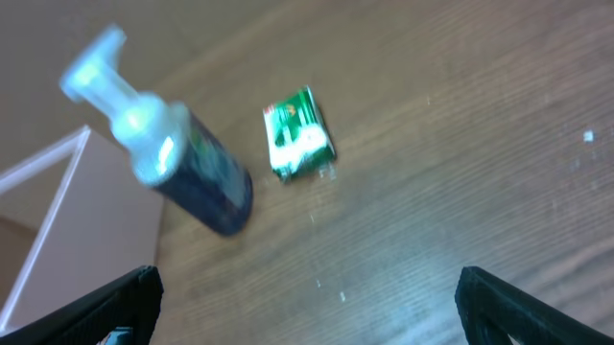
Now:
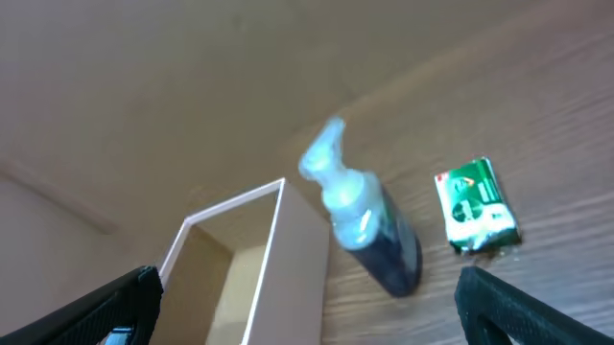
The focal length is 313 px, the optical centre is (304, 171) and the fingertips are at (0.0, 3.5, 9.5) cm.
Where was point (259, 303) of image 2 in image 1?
[39, 260]
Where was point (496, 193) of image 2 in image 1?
[313, 115]
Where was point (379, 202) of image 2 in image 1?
[180, 126]
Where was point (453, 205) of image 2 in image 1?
[276, 134]
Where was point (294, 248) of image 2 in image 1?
[103, 204]
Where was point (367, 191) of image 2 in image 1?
[164, 113]
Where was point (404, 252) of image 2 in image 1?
[225, 187]
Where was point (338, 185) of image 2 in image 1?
[126, 110]
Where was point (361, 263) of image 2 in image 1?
[176, 203]
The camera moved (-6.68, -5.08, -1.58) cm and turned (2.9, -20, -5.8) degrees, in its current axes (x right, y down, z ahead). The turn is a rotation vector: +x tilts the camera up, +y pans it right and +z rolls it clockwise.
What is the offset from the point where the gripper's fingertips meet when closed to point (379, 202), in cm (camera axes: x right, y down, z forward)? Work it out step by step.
Match in image 1: (180, 126)
Lens distortion: small
With the camera's turn undone = (180, 126) rotated by (-2.9, 20, 5.8) degrees = (299, 139)
Shift in x = 299 - 379 = -80 px
Pixels from centre = 299 - 304 = -5 px
Depth = (focal length · move right - pixels from centre · move ahead) / shift = (313 · (-6.68) - (-5) · (-1.58)) / (-80) = (-2090.84 - 7.9) / (-80) = -2098.74 / (-80) = 26.2 cm
Right of the camera = (x - centre x) · depth / focal length = (379 - 304) · 26.2 / 313 = 6.3 cm
Down from the camera = (y - centre y) · depth / focal length = (202 - 171) · 26.2 / 313 = 2.6 cm
Offset = (right, down, depth) - fingertips = (6.3, 2.6, 26.2) - (0.0, 3.5, 9.5) = (6.3, -0.9, 16.7) cm
Would closing now pinch that exact spot? no
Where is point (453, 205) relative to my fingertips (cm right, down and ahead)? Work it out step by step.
Match in image 1: (276, 134)
Lens distortion: small
With the camera's turn undone = (276, 134) rotated by (-2.9, 20, 5.8) degrees = (390, 152)
Shift in x = 390 - 453 = -63 px
Pixels from centre = 390 - 304 = 86 px
Depth = (focal length · move right - pixels from centre · move ahead) / shift = (313 · (-6.68) - 86 · (-1.58)) / (-63) = (-2090.84 - (-135.88)) / (-63) = -1954.96 / (-63) = 31.0 cm
Right of the camera = (x - centre x) · depth / focal length = (453 - 304) · 31.0 / 313 = 14.8 cm
Down from the camera = (y - centre y) · depth / focal length = (205 - 171) · 31.0 / 313 = 3.4 cm
Offset = (right, down, depth) - fingertips = (14.8, 3.4, 31.0) - (0.0, 3.5, 9.5) = (14.8, -0.1, 21.5) cm
Would closing now pinch that exact spot? no
